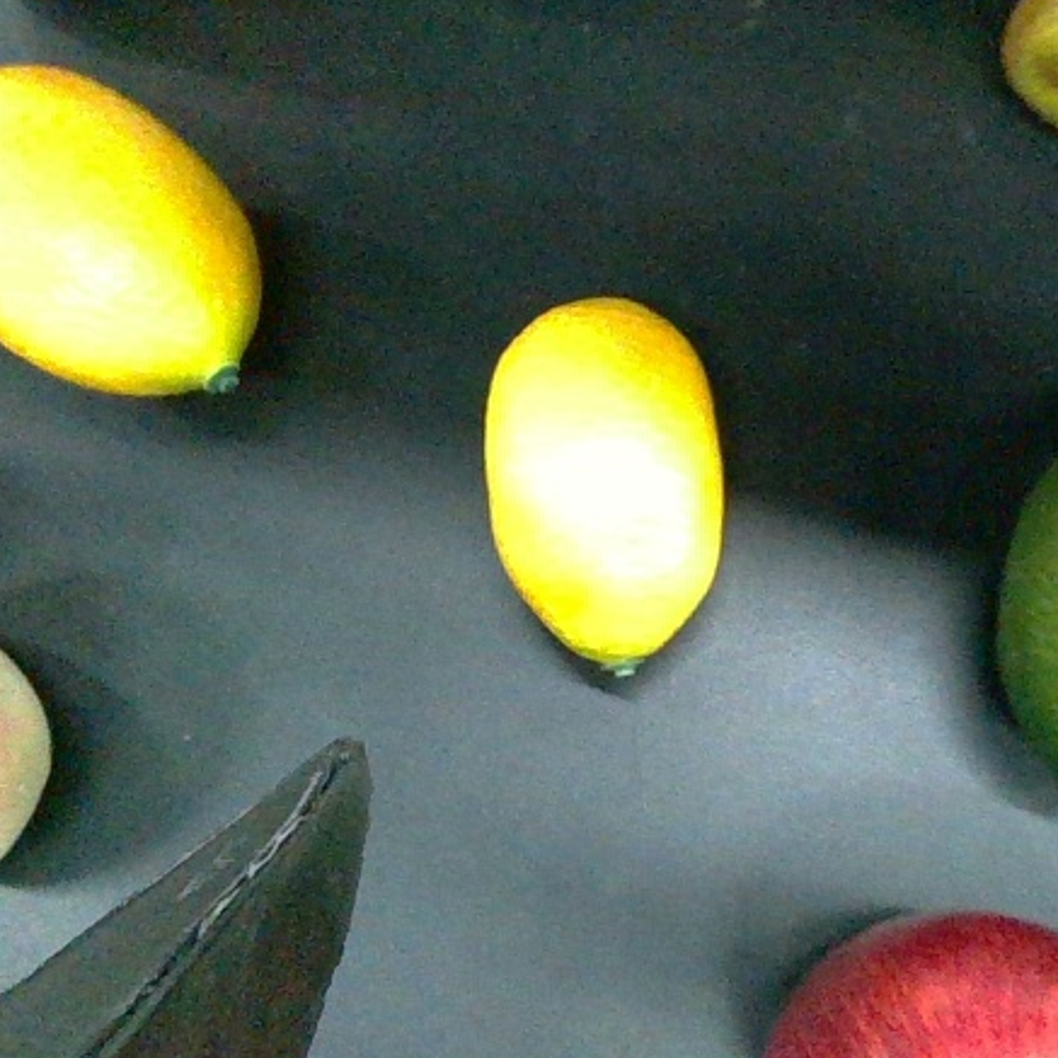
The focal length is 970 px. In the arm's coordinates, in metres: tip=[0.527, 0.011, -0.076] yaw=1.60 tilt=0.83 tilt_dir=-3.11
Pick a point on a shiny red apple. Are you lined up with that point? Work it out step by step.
Shiny red apple: at (976, 1035)
Going straight down, the gripper lands at: (701, 829)
Gap right in the picture: about 0.047 m
Gap up in the picture: about -0.036 m
Picture right, in the arm's axes = (cos(yaw), sin(yaw)) = (cos(1.60), sin(1.60)) = (-0.029, 1.000)
Picture up, in the arm's axes = (-sin(yaw), cos(yaw)) = (-1.000, -0.029)
Move = gap right * picture right + gap up * picture up = 0.047 * (-0.029, 1.000) + (-0.036) * (-1.000, -0.029) = (0.035, 0.048) m
New position = tip + move = (0.527, 0.011) + (0.035, 0.048) = (0.562, 0.059) m
Distance to move = sqrt(0.035^2 + 0.048^2) = 0.059 m
Lined up (within 0.02 m)? 0.059 >= 0.02, so no
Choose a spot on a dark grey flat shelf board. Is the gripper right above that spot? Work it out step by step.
Dark grey flat shelf board: at (824, 211)
Going straight down, the gripper lands at: (701, 829)
Gap right in the picture: about 0.033 m
Gap up in the picture: about 0.166 m
Picture right, in the arm's axes = (cos(yaw), sin(yaw)) = (cos(1.60), sin(1.60)) = (-0.029, 1.000)
Picture up, in the arm's axes = (-sin(yaw), cos(yaw)) = (-1.000, -0.029)
Move = gap right * picture right + gap up * picture up = 0.033 * (-0.029, 1.000) + 0.166 * (-1.000, -0.029) = (-0.167, 0.028) m
New position = tip + move = (0.527, 0.011) + (-0.167, 0.028) = (0.360, 0.039) m
Distance to move = sqrt((-0.167)^2 + 0.028^2) = 0.169 m
Lined up (within 0.02 m)? 0.169 >= 0.02, so no
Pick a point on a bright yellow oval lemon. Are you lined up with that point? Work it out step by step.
Bright yellow oval lemon: at (604, 478)
Going straight down, the gripper lands at: (701, 829)
Gap right in the picture: about -0.023 m
Gap up in the picture: about 0.070 m
Picture right, in the arm's axes = (cos(yaw), sin(yaw)) = (cos(1.60), sin(1.60)) = (-0.029, 1.000)
Picture up, in the arm's axes = (-sin(yaw), cos(yaw)) = (-1.000, -0.029)
Move = gap right * picture right + gap up * picture up = -0.023 * (-0.029, 1.000) + 0.070 * (-1.000, -0.029) = (-0.069, -0.025) m
New position = tip + move = (0.527, 0.011) + (-0.069, -0.025) = (0.458, -0.014) m
Distance to move = sqrt((-0.069)^2 + (-0.025)^2) = 0.073 m
Lined up (within 0.02 m)? 0.073 >= 0.02, so no
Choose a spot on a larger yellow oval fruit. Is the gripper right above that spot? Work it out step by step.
Larger yellow oval fruit: at (76, 226)
Going straight down, the gripper lands at: (701, 829)
Gap right in the picture: about -0.139 m
Gap up in the picture: about 0.120 m
Picture right, in the arm's axes = (cos(yaw), sin(yaw)) = (cos(1.60), sin(1.60)) = (-0.029, 1.000)
Picture up, in the arm's axes = (-sin(yaw), cos(yaw)) = (-1.000, -0.029)
Move = gap right * picture right + gap up * picture up = -0.139 * (-0.029, 1.000) + 0.120 * (-1.000, -0.029) = (-0.116, -0.142) m
New position = tip + move = (0.527, 0.011) + (-0.116, -0.142) = (0.411, -0.131) m
Distance to move = sqrt((-0.116)^2 + (-0.142)^2) = 0.183 m
Lined up (within 0.02 m)? 0.183 >= 0.02, so no
